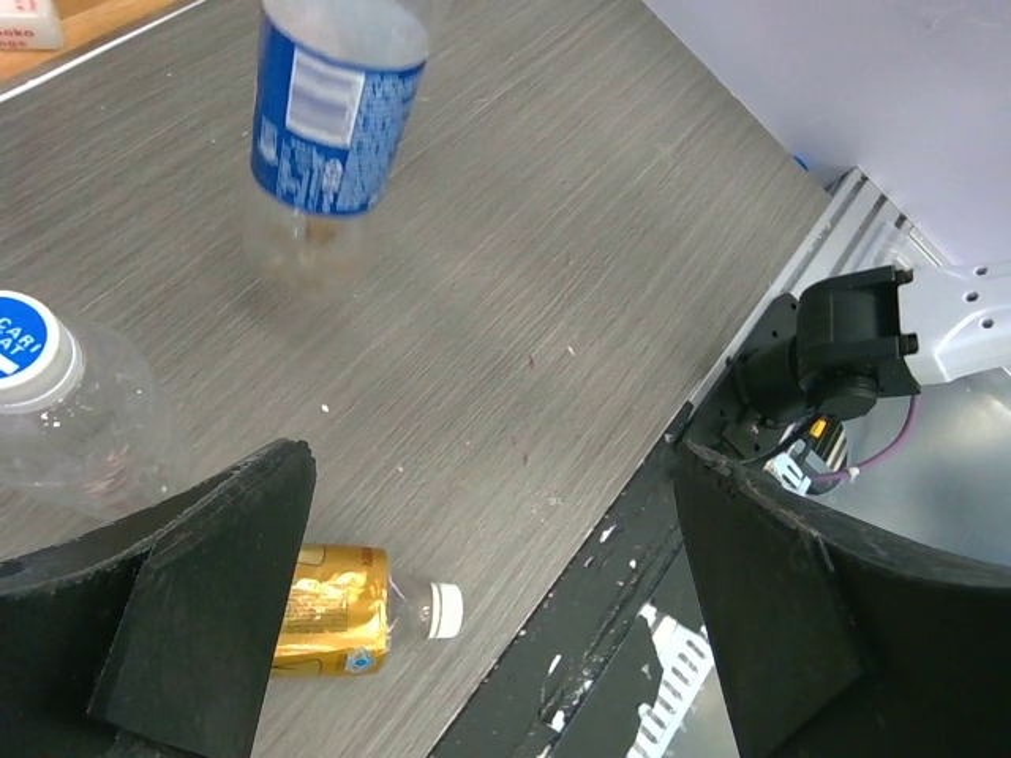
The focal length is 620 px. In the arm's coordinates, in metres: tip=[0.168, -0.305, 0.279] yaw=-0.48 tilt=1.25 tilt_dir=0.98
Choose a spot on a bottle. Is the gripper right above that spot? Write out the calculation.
Bottle: at (345, 611)
Where the gripper would land: (369, 543)
Gap right in the picture ≈ -0.012 m
Gap up in the picture ≈ -0.036 m
Picture right, in the arm's axes = (cos(yaw), sin(yaw)) = (cos(-0.48), sin(-0.48)) = (0.887, -0.462)
Picture up, in the arm's axes = (-sin(yaw), cos(yaw)) = (0.462, 0.887)
Move = gap right × picture right + gap up × picture up = -0.012 × (0.887, -0.462) + (-0.036) × (0.462, 0.887) = (-0.027, -0.026) m
Goal = tip + move = (0.168, -0.305) + (-0.027, -0.026) = (0.141, -0.331) m
Length of the move = √((-0.027)² + (-0.026)²) = 0.037 m
Lined up (within 0.02 m)? 0.037 ≥ 0.02, so no
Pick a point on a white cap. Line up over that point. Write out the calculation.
White cap: at (447, 599)
Where the gripper would land: (369, 543)
Gap right in the picture ≈ 0.046 m
Gap up in the picture ≈ -0.029 m
Picture right, in the arm's axes = (cos(yaw), sin(yaw)) = (cos(-0.48), sin(-0.48)) = (0.887, -0.462)
Picture up, in the arm's axes = (-sin(yaw), cos(yaw)) = (0.462, 0.887)
Move = gap right × picture right + gap up × picture up = 0.046 × (0.887, -0.462) + (-0.029) × (0.462, 0.887) = (0.027, -0.047) m
Goal = tip + move = (0.168, -0.305) + (0.027, -0.047) = (0.195, -0.352) m
Length of the move = √(0.027² + (-0.047)²) = 0.054 m
Lined up to begin with (within 0.02 m)? 0.054 ≥ 0.02, so no
